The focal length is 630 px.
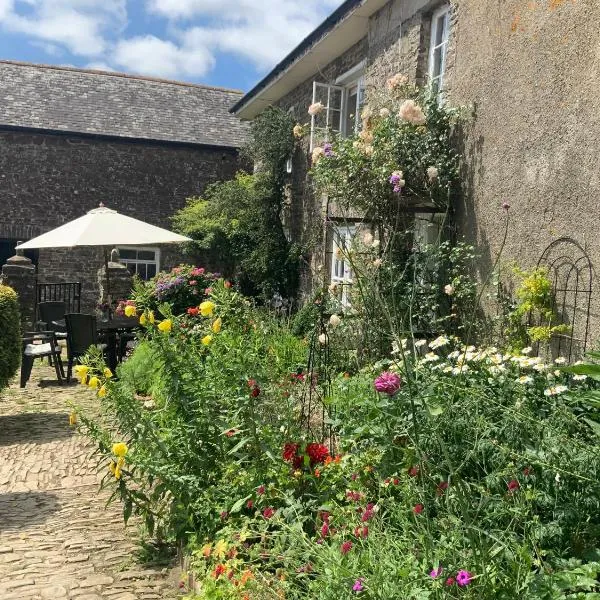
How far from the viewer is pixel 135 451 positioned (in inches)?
139

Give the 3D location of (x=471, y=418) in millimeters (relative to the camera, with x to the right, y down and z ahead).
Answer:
(792, 547, 2914)

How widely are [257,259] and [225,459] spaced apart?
8819mm

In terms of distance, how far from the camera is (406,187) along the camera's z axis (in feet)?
22.0

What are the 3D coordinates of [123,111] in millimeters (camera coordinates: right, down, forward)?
(-4780, -5105, 17094)

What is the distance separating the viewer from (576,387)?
12.8 ft

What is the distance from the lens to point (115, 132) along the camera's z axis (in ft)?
52.7

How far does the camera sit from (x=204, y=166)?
669 inches

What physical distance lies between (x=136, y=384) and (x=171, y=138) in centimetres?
1362

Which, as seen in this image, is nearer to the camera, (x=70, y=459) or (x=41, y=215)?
(x=70, y=459)

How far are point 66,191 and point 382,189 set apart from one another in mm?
11317

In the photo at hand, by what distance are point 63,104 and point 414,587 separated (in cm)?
1700

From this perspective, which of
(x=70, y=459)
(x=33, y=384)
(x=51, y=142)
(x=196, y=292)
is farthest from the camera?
(x=51, y=142)

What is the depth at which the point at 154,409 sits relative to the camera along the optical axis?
172 inches

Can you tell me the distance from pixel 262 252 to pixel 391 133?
5.54 meters

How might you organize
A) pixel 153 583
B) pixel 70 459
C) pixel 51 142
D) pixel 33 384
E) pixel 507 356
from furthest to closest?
pixel 51 142
pixel 33 384
pixel 70 459
pixel 507 356
pixel 153 583

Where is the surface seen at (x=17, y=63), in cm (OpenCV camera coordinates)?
(-784, -656, 1752)

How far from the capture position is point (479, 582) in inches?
81.2

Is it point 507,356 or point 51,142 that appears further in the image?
point 51,142

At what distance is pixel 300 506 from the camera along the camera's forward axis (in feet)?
9.50

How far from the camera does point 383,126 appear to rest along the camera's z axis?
6844 millimetres

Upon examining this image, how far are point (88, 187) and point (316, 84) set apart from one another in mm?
8533

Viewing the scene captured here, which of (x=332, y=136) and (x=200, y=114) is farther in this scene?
(x=200, y=114)
